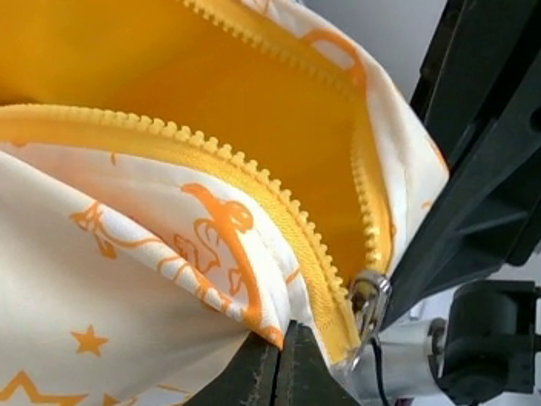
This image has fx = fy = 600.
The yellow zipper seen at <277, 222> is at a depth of 152 mm.
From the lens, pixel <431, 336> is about 487 mm away.
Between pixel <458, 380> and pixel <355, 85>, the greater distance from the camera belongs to pixel <458, 380>.
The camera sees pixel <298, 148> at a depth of 197 mm.
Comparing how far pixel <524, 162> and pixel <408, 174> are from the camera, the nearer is pixel <408, 174>.
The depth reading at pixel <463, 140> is 204 mm.
